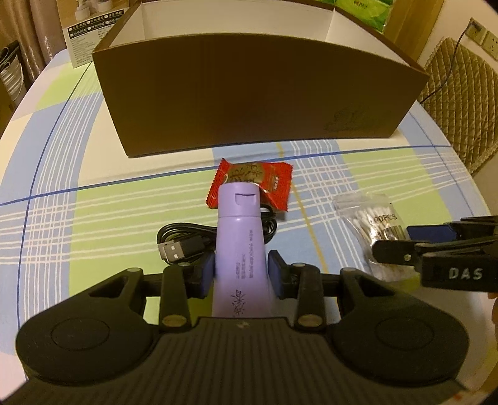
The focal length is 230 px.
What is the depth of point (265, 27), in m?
0.327
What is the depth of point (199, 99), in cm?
17.8
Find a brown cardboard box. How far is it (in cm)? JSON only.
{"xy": [249, 93], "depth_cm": 18.3}
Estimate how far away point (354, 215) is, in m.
0.211
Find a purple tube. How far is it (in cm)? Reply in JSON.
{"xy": [239, 236], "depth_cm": 13.9}
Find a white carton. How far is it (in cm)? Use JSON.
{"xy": [90, 34], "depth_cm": 27.4}
